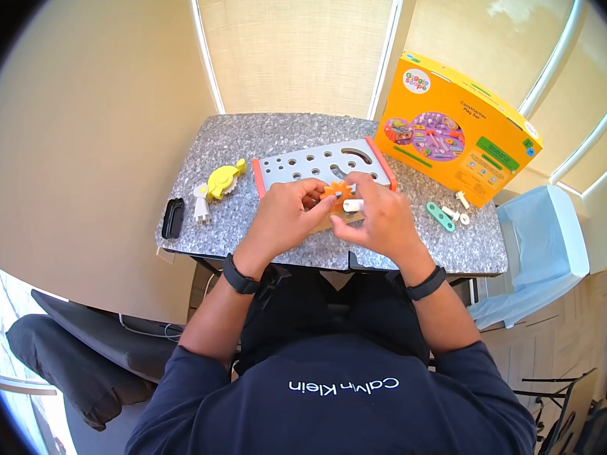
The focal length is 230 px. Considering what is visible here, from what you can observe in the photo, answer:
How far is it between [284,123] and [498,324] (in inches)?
59.36

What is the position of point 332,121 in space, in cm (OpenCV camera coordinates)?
(8.8, -33.2, 67.4)

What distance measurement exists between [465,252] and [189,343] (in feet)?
2.105

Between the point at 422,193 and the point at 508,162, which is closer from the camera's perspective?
the point at 508,162

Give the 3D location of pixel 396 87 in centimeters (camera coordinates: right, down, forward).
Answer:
(20.8, -32.5, 43.5)

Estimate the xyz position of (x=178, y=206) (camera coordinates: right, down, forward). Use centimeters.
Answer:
(-32.0, -5.5, 53.6)

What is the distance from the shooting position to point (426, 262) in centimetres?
30.7

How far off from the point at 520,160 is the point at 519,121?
0.101 metres

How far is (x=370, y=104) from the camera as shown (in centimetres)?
103.0

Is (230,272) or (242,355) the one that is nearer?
(230,272)

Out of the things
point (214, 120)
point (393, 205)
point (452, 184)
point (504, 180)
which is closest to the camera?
point (393, 205)

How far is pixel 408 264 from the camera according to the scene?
30.8 cm

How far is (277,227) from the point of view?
0.289 metres

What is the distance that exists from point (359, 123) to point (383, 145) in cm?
13.6

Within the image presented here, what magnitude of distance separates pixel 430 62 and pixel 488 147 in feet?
0.790

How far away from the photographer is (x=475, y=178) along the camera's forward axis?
1.590ft

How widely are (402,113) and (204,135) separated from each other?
58.7 centimetres

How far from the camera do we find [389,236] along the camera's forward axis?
0.984 ft

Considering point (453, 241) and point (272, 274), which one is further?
point (453, 241)

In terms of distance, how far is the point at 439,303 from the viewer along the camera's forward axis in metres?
0.300

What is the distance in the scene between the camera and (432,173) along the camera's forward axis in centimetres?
57.6

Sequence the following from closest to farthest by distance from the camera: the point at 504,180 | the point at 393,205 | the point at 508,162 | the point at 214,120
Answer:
the point at 393,205, the point at 508,162, the point at 504,180, the point at 214,120

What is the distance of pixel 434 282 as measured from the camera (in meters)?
0.301
